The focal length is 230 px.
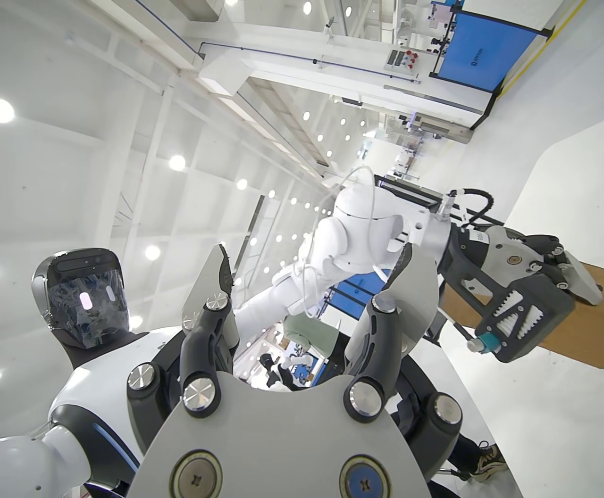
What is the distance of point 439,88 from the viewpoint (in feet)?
9.388

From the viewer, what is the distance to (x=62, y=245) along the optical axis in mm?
2463

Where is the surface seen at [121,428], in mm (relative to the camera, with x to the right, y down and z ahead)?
(-231, 260, 327)

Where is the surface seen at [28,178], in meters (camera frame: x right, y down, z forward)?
(-2.347, -0.691, 2.026)

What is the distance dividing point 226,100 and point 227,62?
1.835 feet

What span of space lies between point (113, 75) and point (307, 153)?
4079 mm

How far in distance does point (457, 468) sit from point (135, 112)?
12.956ft

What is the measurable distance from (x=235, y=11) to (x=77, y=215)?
349.1 cm

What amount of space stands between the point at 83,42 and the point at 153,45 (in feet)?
2.397

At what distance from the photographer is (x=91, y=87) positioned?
7.194 feet

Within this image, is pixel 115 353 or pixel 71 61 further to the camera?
pixel 71 61

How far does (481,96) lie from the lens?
278.3cm

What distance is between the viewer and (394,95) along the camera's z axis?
307.9 cm

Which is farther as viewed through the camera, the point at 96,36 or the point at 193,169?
the point at 193,169

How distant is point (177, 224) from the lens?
3.623 meters

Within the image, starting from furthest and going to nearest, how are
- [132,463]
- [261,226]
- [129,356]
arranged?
[261,226] → [129,356] → [132,463]

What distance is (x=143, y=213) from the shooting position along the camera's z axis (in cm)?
317.6

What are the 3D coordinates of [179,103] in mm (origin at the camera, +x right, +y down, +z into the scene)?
(-1383, -2000, 3015)

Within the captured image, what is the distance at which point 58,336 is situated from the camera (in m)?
0.470

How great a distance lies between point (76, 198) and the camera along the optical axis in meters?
2.423

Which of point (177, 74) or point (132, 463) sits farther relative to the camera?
point (177, 74)

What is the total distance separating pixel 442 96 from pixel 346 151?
9.919ft

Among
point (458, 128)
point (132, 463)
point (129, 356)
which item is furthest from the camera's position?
point (458, 128)
